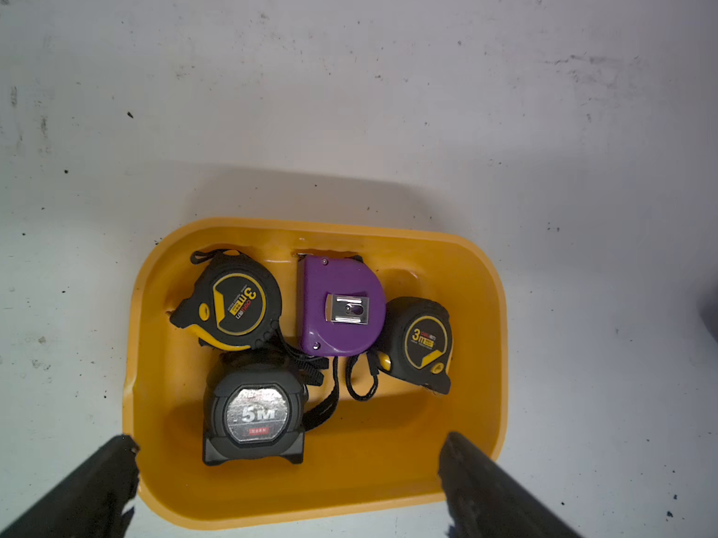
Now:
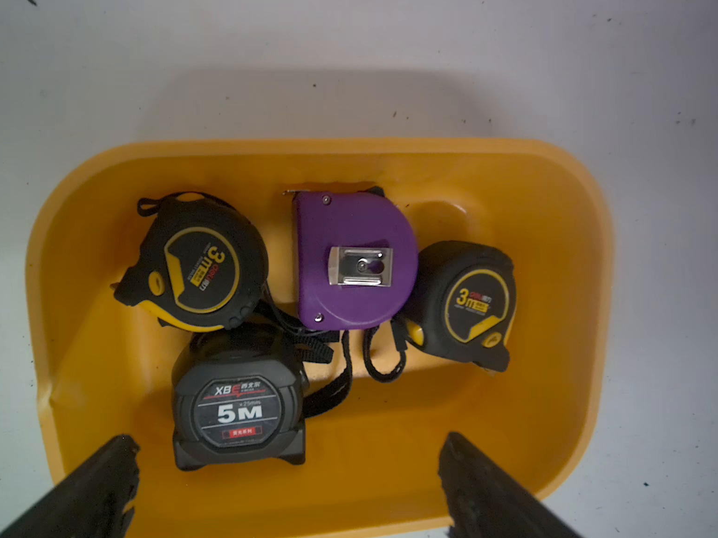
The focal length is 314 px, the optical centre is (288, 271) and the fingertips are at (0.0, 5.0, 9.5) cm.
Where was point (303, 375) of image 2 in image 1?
[305, 388]
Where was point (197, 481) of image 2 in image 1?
[217, 476]
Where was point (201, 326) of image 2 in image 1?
[233, 345]
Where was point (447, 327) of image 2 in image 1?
[406, 356]
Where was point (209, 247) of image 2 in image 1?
[245, 288]
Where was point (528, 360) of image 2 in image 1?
[462, 388]
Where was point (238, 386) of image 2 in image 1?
[260, 391]
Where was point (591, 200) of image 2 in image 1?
[489, 274]
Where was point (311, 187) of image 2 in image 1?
[313, 252]
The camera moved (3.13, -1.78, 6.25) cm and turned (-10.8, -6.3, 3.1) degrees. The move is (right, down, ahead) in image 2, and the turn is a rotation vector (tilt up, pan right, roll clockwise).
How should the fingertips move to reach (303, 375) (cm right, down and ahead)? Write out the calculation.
Same point in image 1: (305, 388)
Lens distortion: small, but non-square pixels can throw off triangulation
Estimated depth ≈ 18.5 cm
Right of the camera ≈ 0.9 cm
Down from the camera ≈ 5.7 cm
Offset = (right, down, depth) − fingertips = (0.9, 5.7, 18.5) − (0.0, 5.0, 9.5) = (0.9, 0.7, 9.0) cm
Between the fingers? no
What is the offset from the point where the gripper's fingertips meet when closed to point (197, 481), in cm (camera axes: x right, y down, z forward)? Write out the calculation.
Same point in image 1: (217, 476)
Lens distortion: small
With the camera's turn undone = (217, 476) rotated by (10.8, 6.3, -3.1) degrees = (266, 400)
Disparity in y = 400 − 481 = -81 px
Pixels from centre = 400 − 271 = 129 px
Depth = (focal length × move down − pixels from centre × move ahead) / disparity = (314 × (-1.78) − 129 × 6.25) / (-81) = (-558.92 − 806.25) / (-81) = -1365.17 / (-81) = 16.9 cm
Right of the camera ≈ -4.8 cm
Down from the camera ≈ 10.6 cm
Offset = (right, down, depth) − fingertips = (-4.8, 10.6, 16.9) − (0.0, 5.0, 9.5) = (-4.8, 5.6, 7.4) cm
Between the fingers? no
